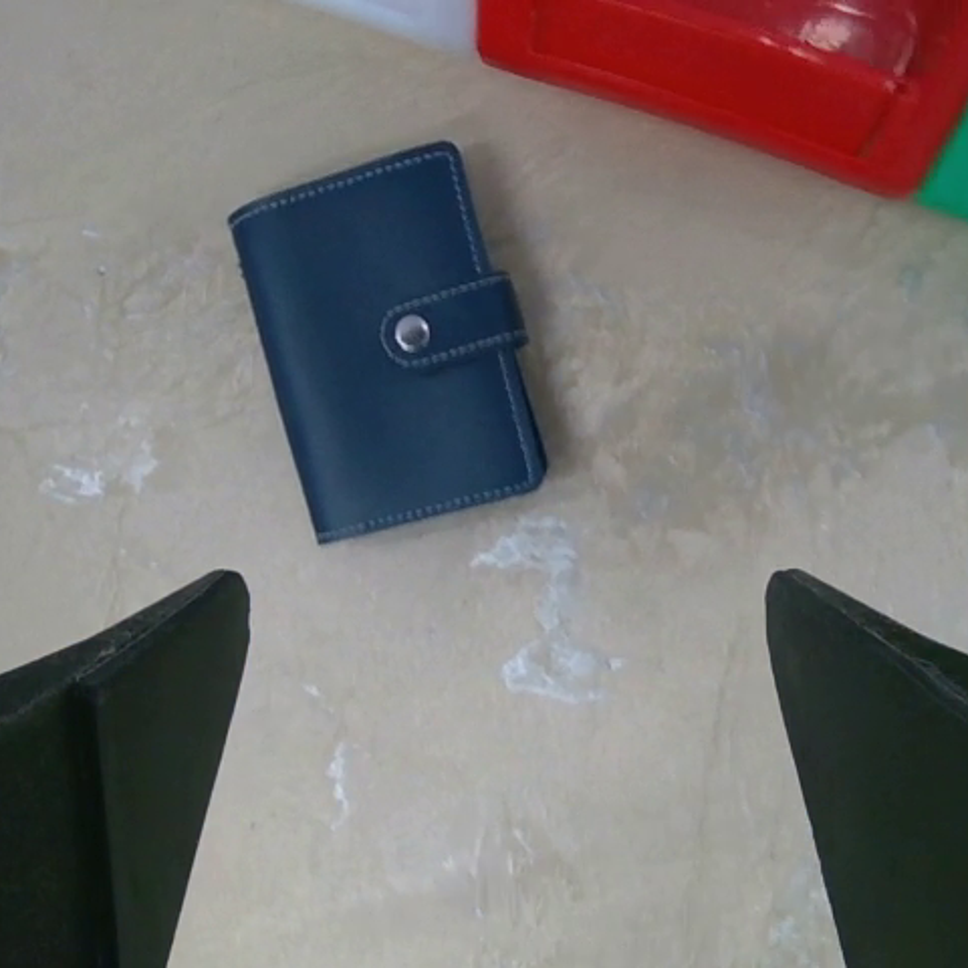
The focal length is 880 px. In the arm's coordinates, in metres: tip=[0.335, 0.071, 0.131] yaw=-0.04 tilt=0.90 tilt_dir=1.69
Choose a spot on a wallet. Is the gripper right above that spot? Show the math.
Wallet: pixel (388, 317)
Going straight down, the gripper lands at: (583, 542)
Gap right in the image ~ -0.054 m
Gap up in the image ~ 0.065 m
Image right, in the arm's axes = (cos(yaw), sin(yaw)) = (cos(-0.04), sin(-0.04)) = (0.999, -0.040)
Image up, in the arm's axes = (-sin(yaw), cos(yaw)) = (0.040, 0.999)
Move = gap right * image right + gap up * image up = -0.054 * (0.999, -0.040) + 0.065 * (0.040, 0.999) = (-0.051, 0.067) m
Target = tip + move = (0.335, 0.071) + (-0.051, 0.067) = (0.284, 0.138) m
Distance to move = sqrt((-0.051)**2 + 0.067**2) = 0.084 m
Lined up (within 0.02 m)? 0.084 >= 0.02, so no
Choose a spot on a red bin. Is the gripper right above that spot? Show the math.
Red bin: pixel (833, 81)
Going straight down, the gripper lands at: (583, 542)
Gap right in the image ~ 0.065 m
Gap up in the image ~ 0.113 m
Image right, in the arm's axes = (cos(yaw), sin(yaw)) = (cos(-0.04), sin(-0.04)) = (0.999, -0.040)
Image up, in the arm's axes = (-sin(yaw), cos(yaw)) = (0.040, 0.999)
Move = gap right * image right + gap up * image up = 0.065 * (0.999, -0.040) + 0.113 * (0.040, 0.999) = (0.069, 0.110) m
Target = tip + move = (0.335, 0.071) + (0.069, 0.110) = (0.404, 0.181) m
Distance to move = sqrt(0.069**2 + 0.110**2) = 0.130 m
Lined up (within 0.02 m)? 0.130 >= 0.02, so no
